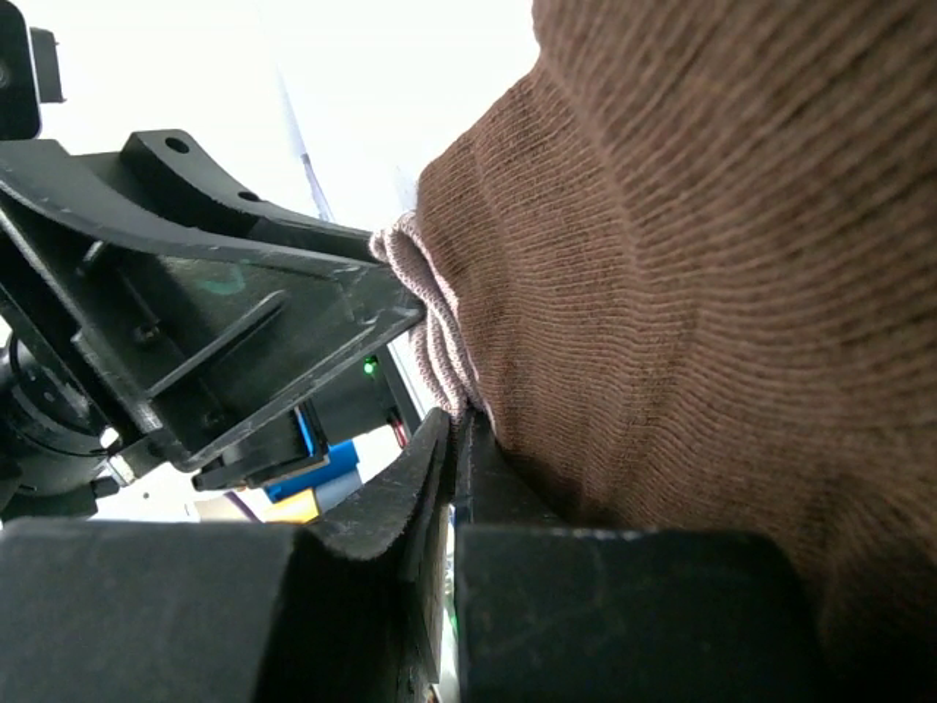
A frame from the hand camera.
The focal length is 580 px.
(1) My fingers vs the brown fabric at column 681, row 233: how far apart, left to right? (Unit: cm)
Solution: 2.8 cm right
